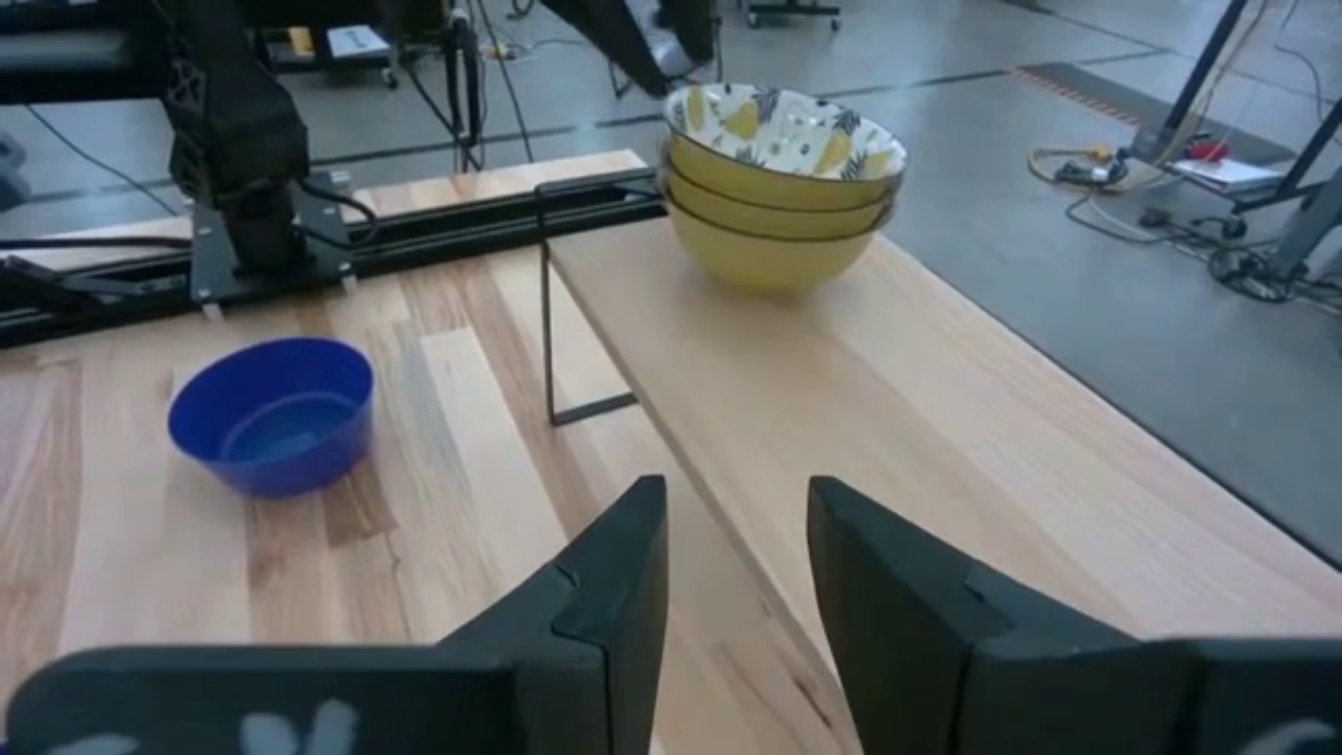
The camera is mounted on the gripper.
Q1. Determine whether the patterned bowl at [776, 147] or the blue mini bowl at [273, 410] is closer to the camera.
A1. I'd say the patterned bowl.

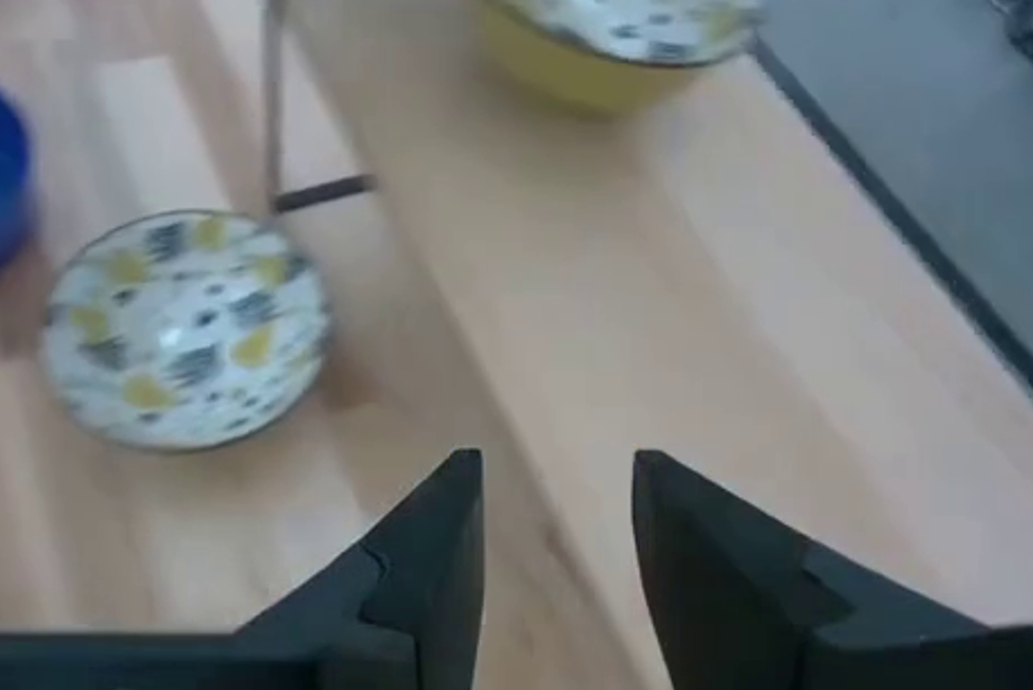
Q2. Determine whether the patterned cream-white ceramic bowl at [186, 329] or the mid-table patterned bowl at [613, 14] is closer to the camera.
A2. I'd say the mid-table patterned bowl.

